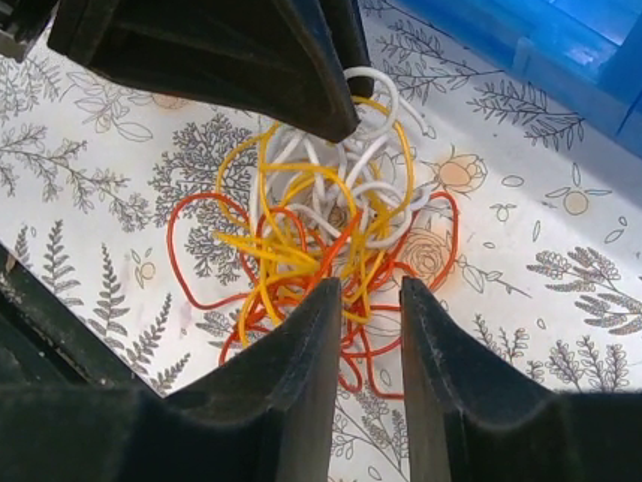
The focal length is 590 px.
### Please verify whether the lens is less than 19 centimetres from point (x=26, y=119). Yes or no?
no

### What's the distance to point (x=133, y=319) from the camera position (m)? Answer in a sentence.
From where the picture was taken, point (x=133, y=319) is about 0.274 metres away.

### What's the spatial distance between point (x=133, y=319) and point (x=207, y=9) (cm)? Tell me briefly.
Straight-line distance, point (x=133, y=319) to point (x=207, y=9): 16.7 centimetres.

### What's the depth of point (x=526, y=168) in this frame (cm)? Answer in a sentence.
The camera sees point (x=526, y=168) at a depth of 22.8 centimetres.

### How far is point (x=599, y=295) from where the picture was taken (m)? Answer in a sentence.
The depth of point (x=599, y=295) is 0.213 metres.

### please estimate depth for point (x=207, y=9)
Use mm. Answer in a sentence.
Measured from the camera, point (x=207, y=9) is 147 millimetres away.

